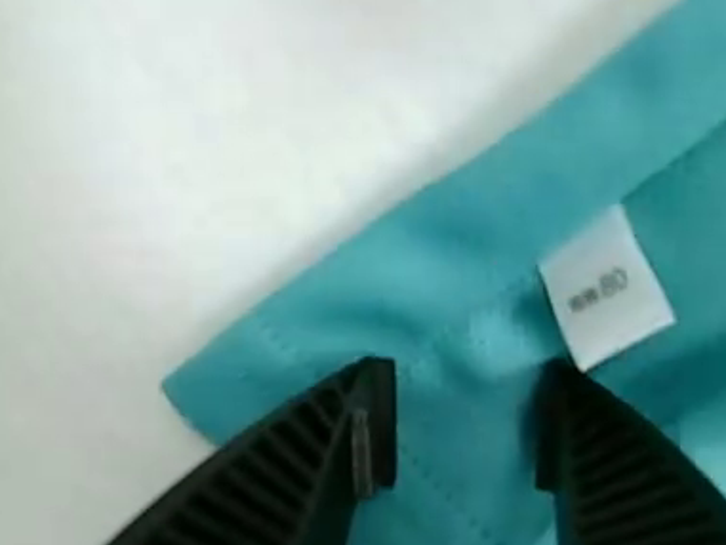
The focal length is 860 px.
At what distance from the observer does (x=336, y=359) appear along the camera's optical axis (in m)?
0.130

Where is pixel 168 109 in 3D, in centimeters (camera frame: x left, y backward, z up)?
(2.7, -12.3, 2.3)

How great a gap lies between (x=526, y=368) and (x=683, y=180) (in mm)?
36

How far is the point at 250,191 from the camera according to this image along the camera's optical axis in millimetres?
123

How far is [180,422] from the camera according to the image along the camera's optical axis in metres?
0.138

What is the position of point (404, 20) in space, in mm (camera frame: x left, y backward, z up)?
(-6, -113, 33)

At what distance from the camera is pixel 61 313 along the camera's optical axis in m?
0.136

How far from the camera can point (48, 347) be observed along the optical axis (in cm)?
13.9

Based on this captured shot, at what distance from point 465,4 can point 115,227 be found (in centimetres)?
6.0

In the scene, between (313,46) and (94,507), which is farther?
(94,507)

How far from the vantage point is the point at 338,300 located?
0.414 feet

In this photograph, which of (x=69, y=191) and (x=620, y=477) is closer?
(x=620, y=477)

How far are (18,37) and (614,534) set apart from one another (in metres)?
0.103

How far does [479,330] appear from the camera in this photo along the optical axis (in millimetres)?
127

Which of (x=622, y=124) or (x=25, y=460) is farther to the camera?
(x=25, y=460)

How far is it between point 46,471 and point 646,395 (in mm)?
97

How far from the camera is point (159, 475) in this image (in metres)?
0.142

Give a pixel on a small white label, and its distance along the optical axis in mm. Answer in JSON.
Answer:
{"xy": [606, 290], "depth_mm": 123}
